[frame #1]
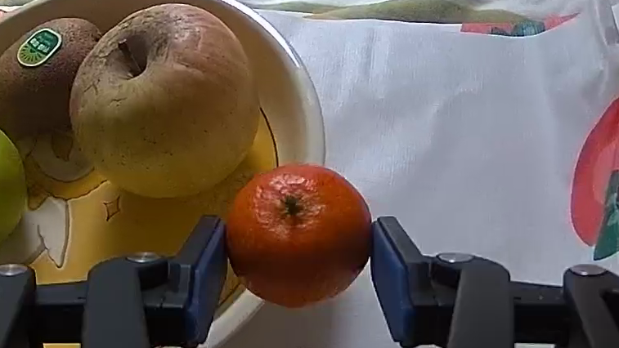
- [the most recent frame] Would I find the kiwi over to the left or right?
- Left.
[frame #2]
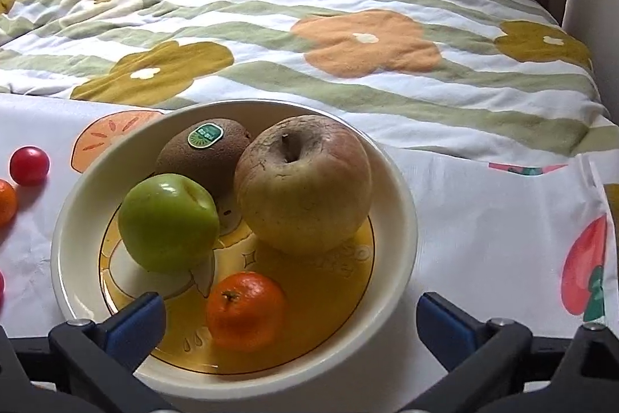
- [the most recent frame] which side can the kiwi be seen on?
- Left.
